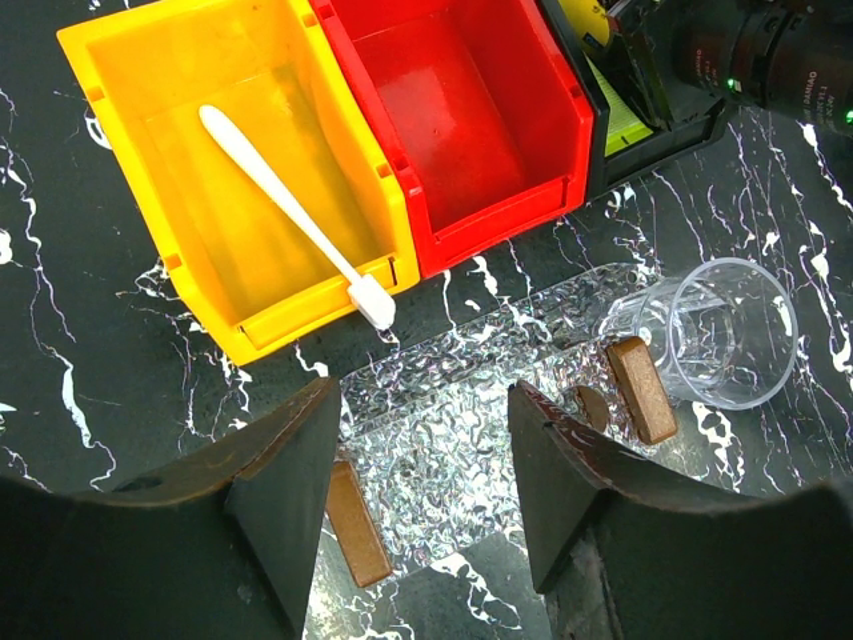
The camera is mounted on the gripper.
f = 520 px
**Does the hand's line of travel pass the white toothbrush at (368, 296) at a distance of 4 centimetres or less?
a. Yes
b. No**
b

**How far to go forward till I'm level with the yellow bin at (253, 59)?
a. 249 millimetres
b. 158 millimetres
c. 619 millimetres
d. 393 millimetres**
a

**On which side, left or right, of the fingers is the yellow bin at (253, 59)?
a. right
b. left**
b

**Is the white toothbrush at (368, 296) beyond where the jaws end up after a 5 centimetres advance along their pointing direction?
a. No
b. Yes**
b

